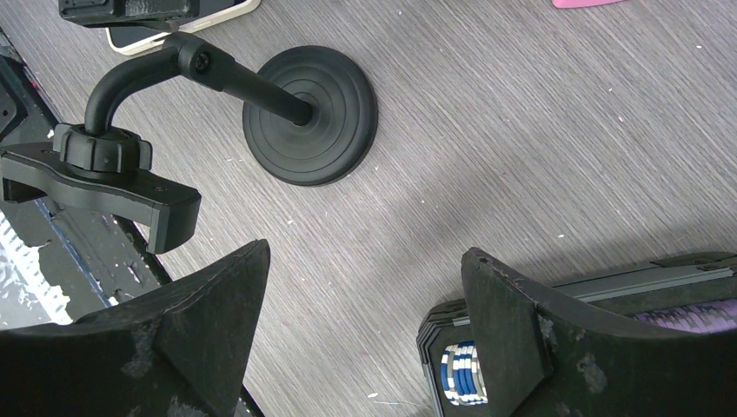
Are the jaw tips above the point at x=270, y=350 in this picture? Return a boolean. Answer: true
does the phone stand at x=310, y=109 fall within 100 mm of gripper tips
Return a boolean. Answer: false
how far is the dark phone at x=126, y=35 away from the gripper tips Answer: around 335 mm
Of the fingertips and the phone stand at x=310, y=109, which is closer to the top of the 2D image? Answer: the phone stand at x=310, y=109
